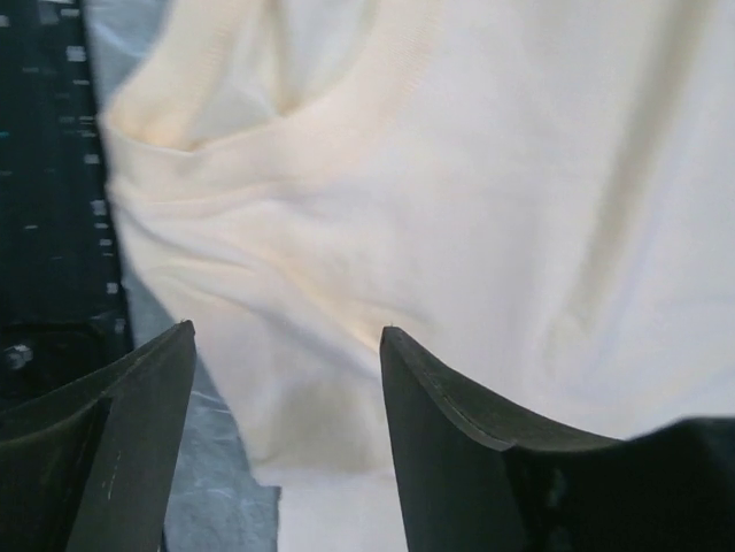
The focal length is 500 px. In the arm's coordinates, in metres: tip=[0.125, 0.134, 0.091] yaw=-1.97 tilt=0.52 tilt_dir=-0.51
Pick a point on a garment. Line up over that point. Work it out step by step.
Garment: at (479, 175)
Where the gripper would land: (281, 252)
Gap right in the image ≈ 0.087 m
Gap up in the image ≈ 0.033 m
Image right, in the arm's axes = (cos(yaw), sin(yaw)) = (cos(-1.97), sin(-1.97)) = (-0.389, -0.921)
Image up, in the arm's axes = (-sin(yaw), cos(yaw)) = (0.921, -0.389)
Move = gap right · image right + gap up · image up = 0.087 · (-0.389, -0.921) + 0.033 · (0.921, -0.389) = (-0.003, -0.093) m
New position = tip + move = (0.125, 0.134) + (-0.003, -0.093) = (0.122, 0.041) m
Length of the move = √((-0.003)² + (-0.093)²) = 0.093 m
Lined up to begin with (within 0.02 m)? 0.093 ≥ 0.02, so no
